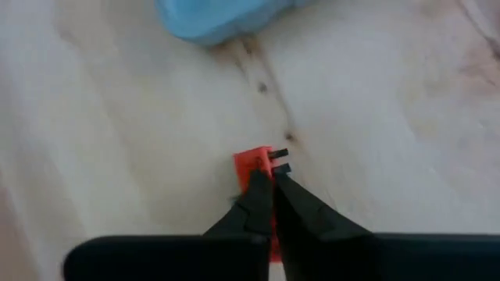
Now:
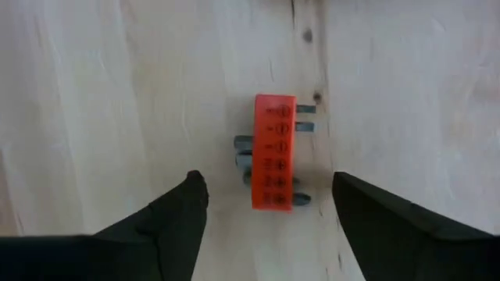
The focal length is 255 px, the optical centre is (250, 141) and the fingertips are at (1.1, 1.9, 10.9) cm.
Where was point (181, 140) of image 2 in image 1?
[181, 210]
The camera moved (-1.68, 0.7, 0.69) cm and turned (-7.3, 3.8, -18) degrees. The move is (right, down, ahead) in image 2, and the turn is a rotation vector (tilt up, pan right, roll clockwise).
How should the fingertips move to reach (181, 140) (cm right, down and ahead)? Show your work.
In image 1: (181, 210)
Lens distortion: small
With the camera's turn undone = (181, 210) rotated by (7.3, -3.8, 18) degrees = (151, 151)
Disparity in x = 151 − 181 = -30 px
Pixels from centre = 151 − 250 = -99 px
Depth = (focal length × move right − pixels from centre × move ahead) ÷ disparity = (255 × (-1.68) − (-99) × 0.69) ÷ (-30) = (-428.4 − (-68.31)) ÷ (-30) = -360.09 ÷ (-30) = 12.0 cm
Right of the camera = (x − centre x) × depth ÷ focal length = (181 − 250) × 12.0 ÷ 255 = -3.2 cm
Down from the camera = (y − centre y) × depth ÷ focal length = (140 − 141) × 12.0 ÷ 255 = 0.0 cm
Offset = (right, down, depth) − fingertips = (-3.2, 0.0, 12.0) − (1.1, 1.9, 10.9) = (-4.3, -1.9, 1.1) cm
If I closed now, would that point be between the fingertips? no
